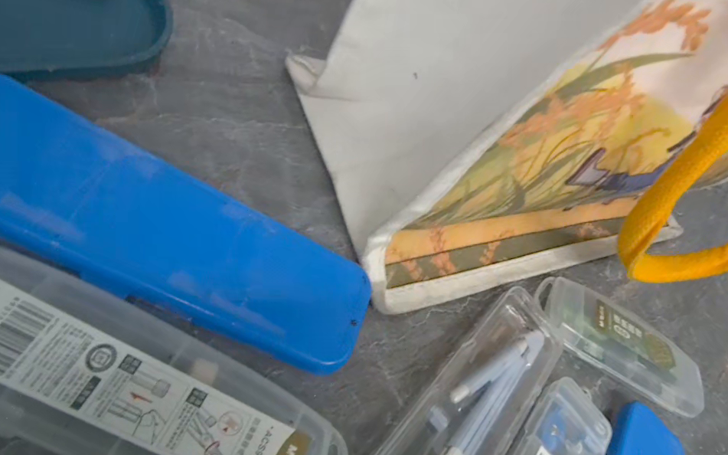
For the point at (243, 220) versus the point at (674, 174), the deeper object is the point at (243, 220).
For the point at (637, 352) versus the point at (573, 154), the deeper object is the point at (637, 352).
For the point at (617, 73) versus the point at (236, 64), the deeper object is the point at (236, 64).
The actual distance between the point at (637, 352) and the point at (674, 174) is close to 0.144m.
The camera sees the point at (697, 282) at a depth of 0.393m.
